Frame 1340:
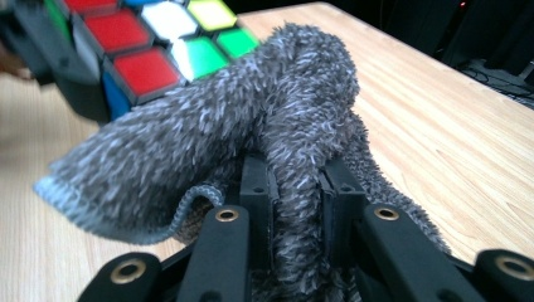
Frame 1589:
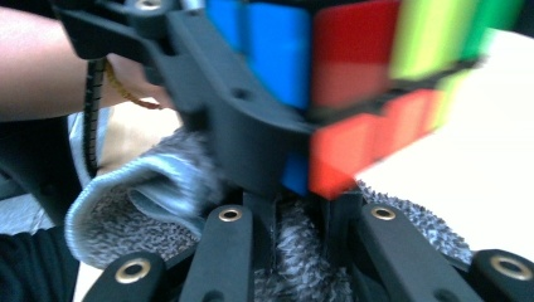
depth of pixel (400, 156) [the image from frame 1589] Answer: 25.4 cm
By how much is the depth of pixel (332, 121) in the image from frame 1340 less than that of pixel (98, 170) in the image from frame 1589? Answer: 17.3 cm
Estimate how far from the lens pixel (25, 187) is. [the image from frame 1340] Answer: 23.4 cm
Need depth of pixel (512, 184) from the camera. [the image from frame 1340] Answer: 26.5 cm
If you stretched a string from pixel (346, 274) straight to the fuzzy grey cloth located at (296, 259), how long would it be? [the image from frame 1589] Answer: 2.0 cm
